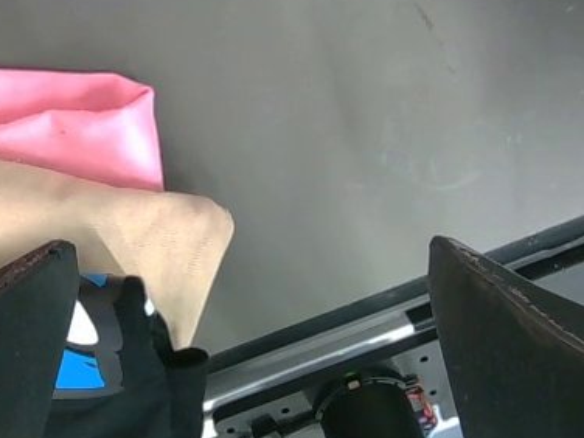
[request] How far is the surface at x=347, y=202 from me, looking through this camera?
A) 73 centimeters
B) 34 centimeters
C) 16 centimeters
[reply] B
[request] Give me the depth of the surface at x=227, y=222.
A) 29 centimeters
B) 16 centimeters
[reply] A
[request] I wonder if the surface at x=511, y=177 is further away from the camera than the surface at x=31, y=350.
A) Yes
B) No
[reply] A
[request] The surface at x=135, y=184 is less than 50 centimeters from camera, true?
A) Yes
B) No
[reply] A
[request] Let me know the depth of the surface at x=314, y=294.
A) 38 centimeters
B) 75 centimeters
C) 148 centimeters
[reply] A
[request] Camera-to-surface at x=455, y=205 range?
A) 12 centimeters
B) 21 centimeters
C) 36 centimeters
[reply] C
